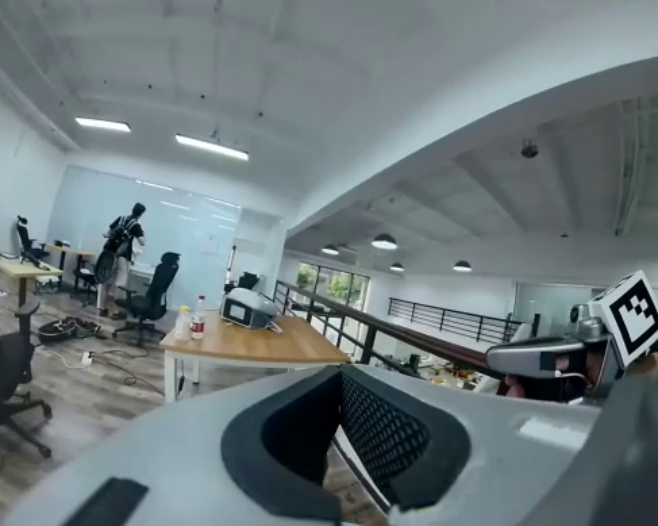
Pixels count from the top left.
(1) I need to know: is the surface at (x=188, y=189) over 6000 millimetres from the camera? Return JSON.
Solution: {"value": false}
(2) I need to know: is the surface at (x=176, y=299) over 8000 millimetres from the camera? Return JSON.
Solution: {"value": false}
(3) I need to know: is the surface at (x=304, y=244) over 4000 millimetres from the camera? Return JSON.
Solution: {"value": true}
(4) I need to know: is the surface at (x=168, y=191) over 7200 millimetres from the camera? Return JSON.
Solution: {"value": false}
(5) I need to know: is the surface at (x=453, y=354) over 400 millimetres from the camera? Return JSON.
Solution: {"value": true}
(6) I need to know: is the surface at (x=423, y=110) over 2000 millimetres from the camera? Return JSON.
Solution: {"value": false}
